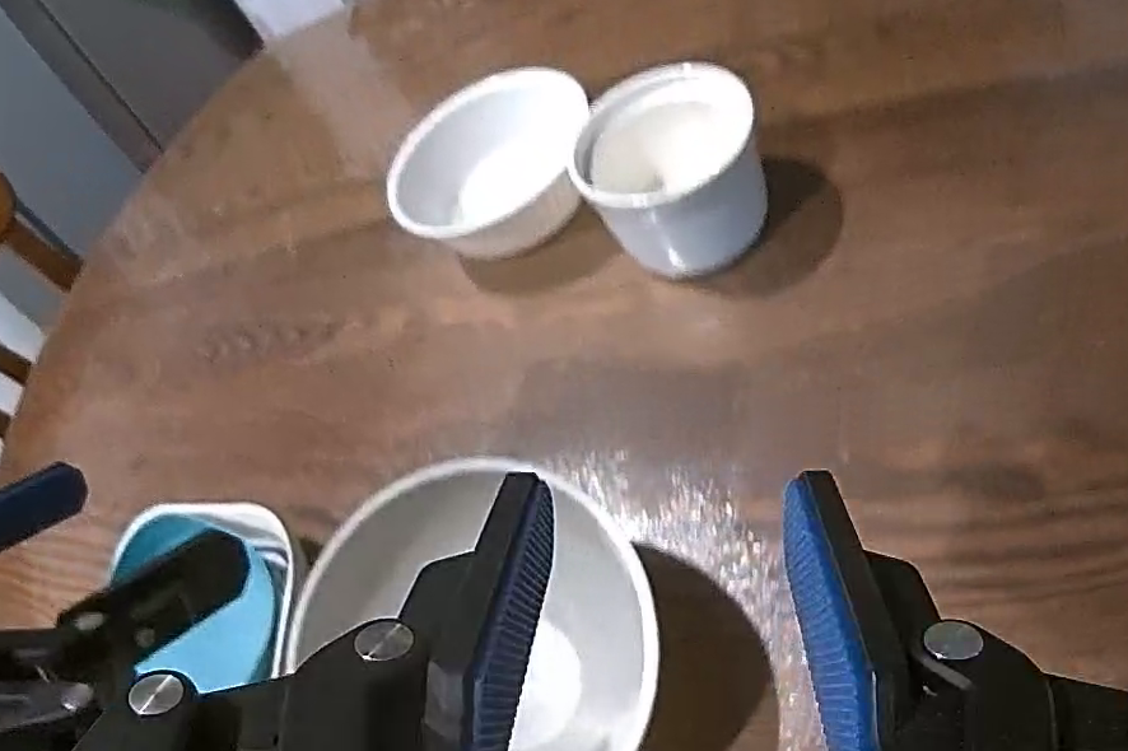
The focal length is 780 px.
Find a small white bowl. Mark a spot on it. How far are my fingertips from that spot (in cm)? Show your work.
Where the fingertips would meet: at (678, 505), depth ≈ 12.9 cm
Small white bowl: at (703, 192), depth ≈ 30.9 cm
Ahead = object depth − fingertip depth = 30.9 − 12.9 = 18.0 cm
Right of the fingertips ≈ 1.1 cm
Down from the fingertips ≈ -7.5 cm
Total distance = √(ahead² + right² + down²) = √(18.0² + 1.1² + (-7.5)²) = 19.5 cm
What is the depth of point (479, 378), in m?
0.364
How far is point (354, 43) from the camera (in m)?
0.639
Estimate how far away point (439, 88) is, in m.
0.535
